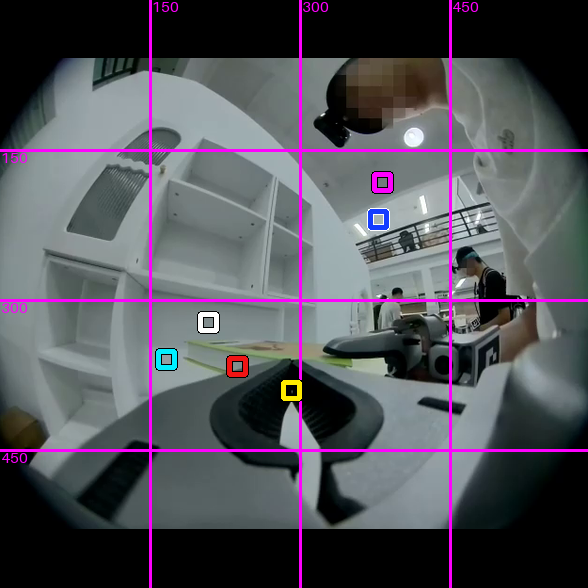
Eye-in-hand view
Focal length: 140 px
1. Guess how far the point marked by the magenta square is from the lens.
Approximately 2805 millimetres
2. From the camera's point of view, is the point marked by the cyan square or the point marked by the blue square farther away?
The point marked by the blue square
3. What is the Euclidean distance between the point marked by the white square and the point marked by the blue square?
Approximately 4966 millimetres
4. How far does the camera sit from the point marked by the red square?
Approximately 150 millimetres
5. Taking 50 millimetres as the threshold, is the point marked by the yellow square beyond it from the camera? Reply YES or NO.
YES
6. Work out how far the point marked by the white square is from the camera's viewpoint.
Approximately 531 millimetres
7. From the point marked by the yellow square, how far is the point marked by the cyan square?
Approximately 589 millimetres
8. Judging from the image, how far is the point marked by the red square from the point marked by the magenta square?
Approximately 4656 millimetres
